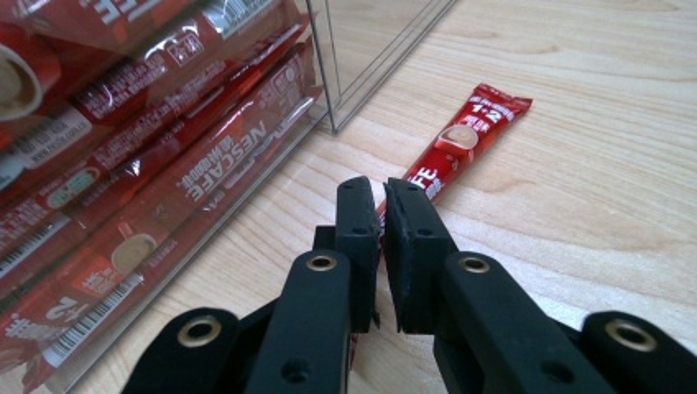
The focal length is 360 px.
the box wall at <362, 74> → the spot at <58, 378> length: 17.1 centimeters.
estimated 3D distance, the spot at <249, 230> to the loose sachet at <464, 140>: 9.3 centimeters.
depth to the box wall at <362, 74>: 18.4 centimeters.
